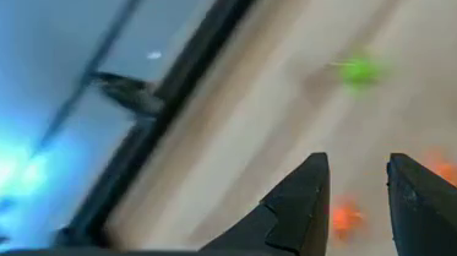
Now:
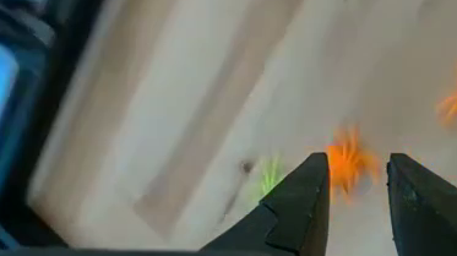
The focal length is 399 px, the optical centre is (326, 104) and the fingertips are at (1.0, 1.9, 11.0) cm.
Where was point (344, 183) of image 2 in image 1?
[344, 234]
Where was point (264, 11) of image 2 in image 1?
[300, 106]
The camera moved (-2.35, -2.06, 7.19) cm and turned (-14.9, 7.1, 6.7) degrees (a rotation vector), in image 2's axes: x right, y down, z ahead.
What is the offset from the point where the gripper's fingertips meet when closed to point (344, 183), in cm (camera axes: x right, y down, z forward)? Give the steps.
Match in image 1: (344, 234)
Lens distortion: small
Corrected for the turn = (344, 234) rotated by (14.9, -7.1, -6.7) degrees = (303, 126)
Shift in y = 126 - 183 = -57 px
Pixels from centre = 126 - 104 = 22 px
Depth = (focal length * move down - pixels from centre * move ahead) / shift = (399 * (-2.06) - 22 * 7.19) / (-57) = (-821.94 - 158.18) / (-57) = -980.12 / (-57) = 17.2 cm
Right of the camera = (x - centre x) * depth / focal length = (344 - 326) * 17.2 / 399 = 0.8 cm
Down from the camera = (y - centre y) * depth / focal length = (183 - 104) * 17.2 / 399 = 3.4 cm
Offset = (right, down, depth) - fingertips = (0.8, 3.4, 17.2) - (1.0, 1.9, 11.0) = (-0.2, 1.5, 6.2) cm
Between the fingers? no
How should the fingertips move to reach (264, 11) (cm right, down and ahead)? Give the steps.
Match in image 1: (300, 106)
Lens distortion: small, but there's too little parallax to triangulate reliably
Depth: about 17.6 cm
Right of the camera = (x - centre x) * depth / focal length = (264 - 326) * 17.6 / 399 = -2.7 cm
Down from the camera = (y - centre y) * depth / focal length = (11 - 104) * 17.6 / 399 = -4.1 cm
Offset = (right, down, depth) - fingertips = (-2.7, -4.1, 17.6) - (1.0, 1.9, 11.0) = (-3.7, -6.0, 6.6) cm
Between the fingers? no
